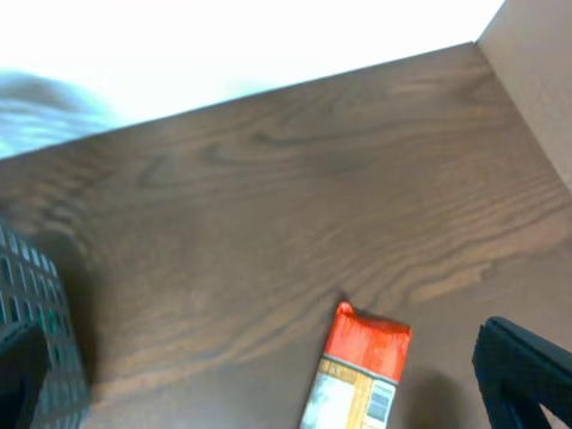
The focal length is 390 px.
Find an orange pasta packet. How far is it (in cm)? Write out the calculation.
Location: (361, 364)
Edges: (319, 363), (396, 388)
Size in pixels = sqrt((396 - 319)^2 + (388 - 363)^2) = 81 px
Actual size: about 8.6 cm
Distance = focal length * actual size / size in pixels = 390 * 8.6 / 81 = 41.4 cm
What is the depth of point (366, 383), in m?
0.41
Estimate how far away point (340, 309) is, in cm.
45.3
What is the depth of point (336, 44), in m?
0.53
